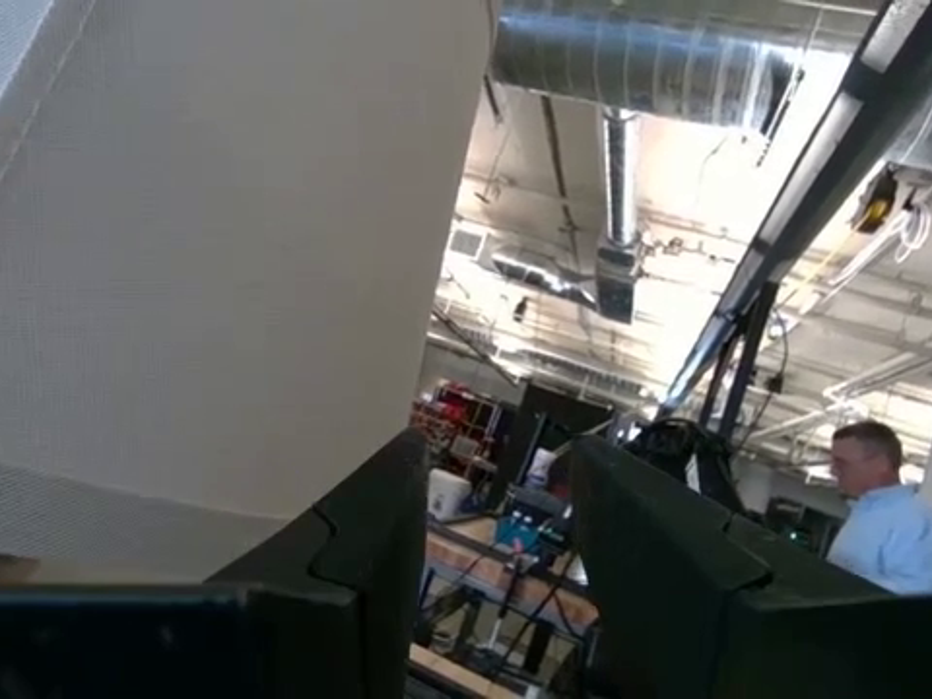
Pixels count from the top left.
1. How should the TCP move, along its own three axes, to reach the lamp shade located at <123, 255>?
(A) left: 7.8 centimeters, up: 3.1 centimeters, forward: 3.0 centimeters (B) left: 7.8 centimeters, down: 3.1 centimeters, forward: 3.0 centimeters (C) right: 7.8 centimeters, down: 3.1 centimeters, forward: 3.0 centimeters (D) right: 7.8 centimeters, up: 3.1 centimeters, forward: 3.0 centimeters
A
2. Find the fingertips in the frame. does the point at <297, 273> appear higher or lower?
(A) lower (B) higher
B
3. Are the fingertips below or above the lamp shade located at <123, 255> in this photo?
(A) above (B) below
B
